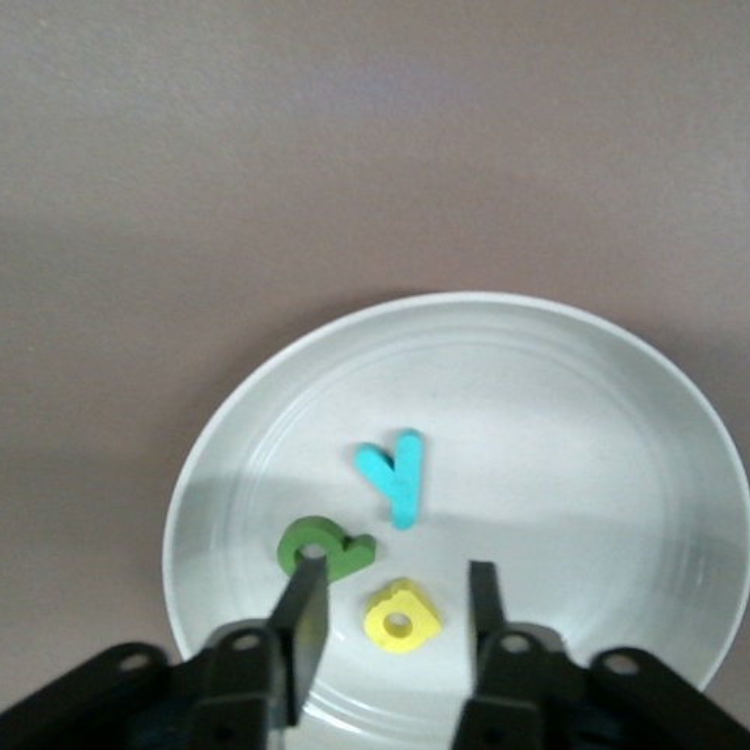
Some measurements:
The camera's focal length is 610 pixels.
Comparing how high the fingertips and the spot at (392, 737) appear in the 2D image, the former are higher.
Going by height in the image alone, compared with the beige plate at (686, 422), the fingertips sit lower.
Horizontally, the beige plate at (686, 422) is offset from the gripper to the right.
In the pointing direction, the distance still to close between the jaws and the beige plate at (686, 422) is 0.04 meters.
